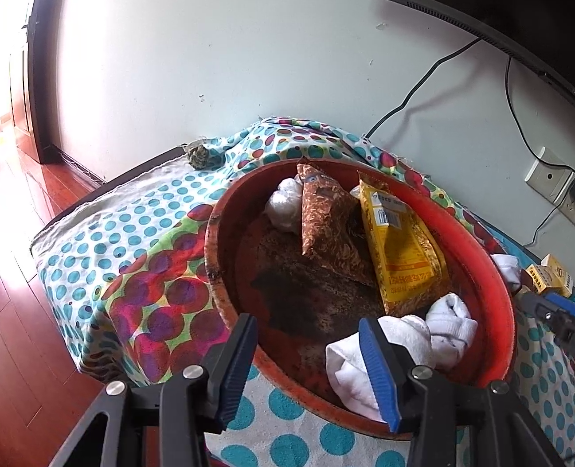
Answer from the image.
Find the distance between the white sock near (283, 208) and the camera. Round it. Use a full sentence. The camera is separated from the white sock near (283, 208) by 26cm.
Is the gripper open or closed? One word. Open
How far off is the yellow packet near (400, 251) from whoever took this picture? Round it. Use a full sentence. The yellow packet near (400, 251) sits 24cm from the camera.
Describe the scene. A round reddish-brown container sits on a surface covered with a colourful dotted cloth, holding a brown packet, a yellow packet and some white bundled fabric items. Black gripper fingers reach in from the bottom of the view. Behind are a pale wall with black cables and a wall socket, and a reddish-brown floor shows on the left.
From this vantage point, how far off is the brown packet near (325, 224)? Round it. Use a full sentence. From where the picture was taken, the brown packet near (325, 224) is about 21cm away.
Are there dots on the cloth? Yes, the cloth has a dotted pattern.
